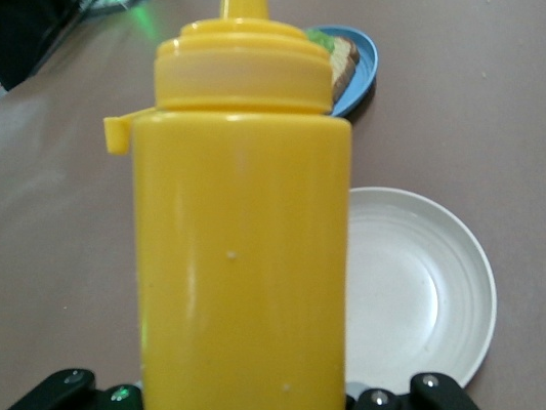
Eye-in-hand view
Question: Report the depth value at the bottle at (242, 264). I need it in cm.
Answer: Estimated at 7 centimetres.

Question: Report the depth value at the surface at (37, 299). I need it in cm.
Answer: Estimated at 47 centimetres.

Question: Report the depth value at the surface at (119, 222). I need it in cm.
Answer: Estimated at 50 centimetres.

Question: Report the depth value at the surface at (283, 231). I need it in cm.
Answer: Estimated at 7 centimetres.

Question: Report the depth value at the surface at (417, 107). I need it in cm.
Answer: Estimated at 43 centimetres.

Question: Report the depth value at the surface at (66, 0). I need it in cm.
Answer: Estimated at 94 centimetres.

